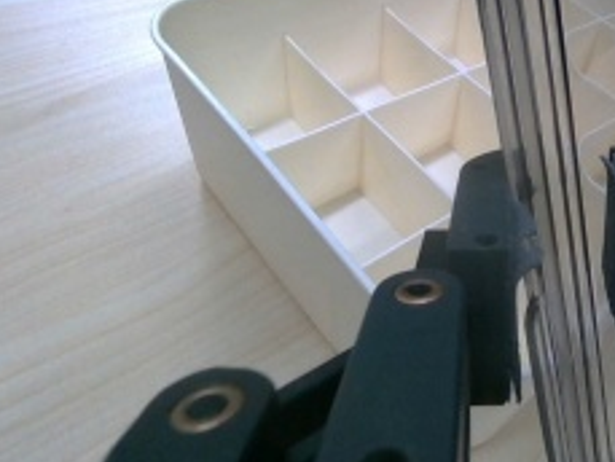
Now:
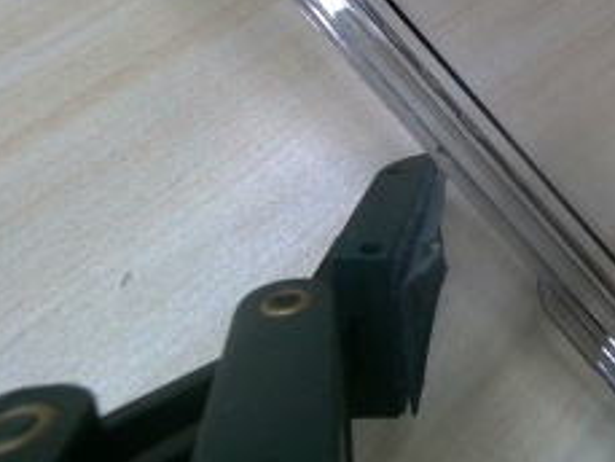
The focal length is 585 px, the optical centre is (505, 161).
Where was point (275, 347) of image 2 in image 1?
on the gripper
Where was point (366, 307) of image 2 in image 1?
on the gripper
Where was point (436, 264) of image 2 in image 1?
on the gripper
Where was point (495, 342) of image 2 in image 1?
out of view
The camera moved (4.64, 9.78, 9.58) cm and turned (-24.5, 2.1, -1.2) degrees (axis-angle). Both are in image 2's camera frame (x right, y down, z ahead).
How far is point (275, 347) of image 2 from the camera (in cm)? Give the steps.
In image 1: it moves with the camera, so can't triangulate
Depth by eye ≈ 5.7 cm
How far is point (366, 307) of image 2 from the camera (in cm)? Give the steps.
In image 1: it moves with the camera, so can't triangulate
Depth by eye ≈ 6.8 cm
